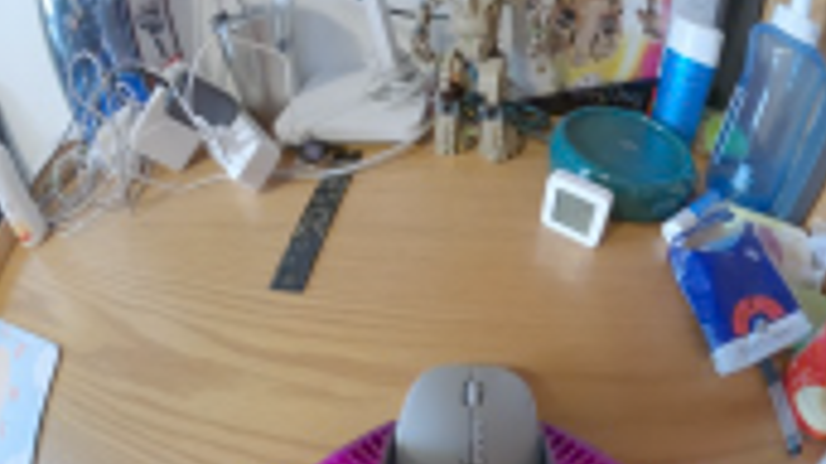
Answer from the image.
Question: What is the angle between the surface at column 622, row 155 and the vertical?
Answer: about 82 degrees

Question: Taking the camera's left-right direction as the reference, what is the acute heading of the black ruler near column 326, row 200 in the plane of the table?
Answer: about 79 degrees

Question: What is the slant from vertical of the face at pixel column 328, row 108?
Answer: about 88 degrees

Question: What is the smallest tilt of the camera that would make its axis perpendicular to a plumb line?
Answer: about 44 degrees

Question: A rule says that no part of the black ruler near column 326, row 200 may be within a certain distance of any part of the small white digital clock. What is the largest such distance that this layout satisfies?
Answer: about 0.150 m

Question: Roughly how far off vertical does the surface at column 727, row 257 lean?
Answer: about 80 degrees

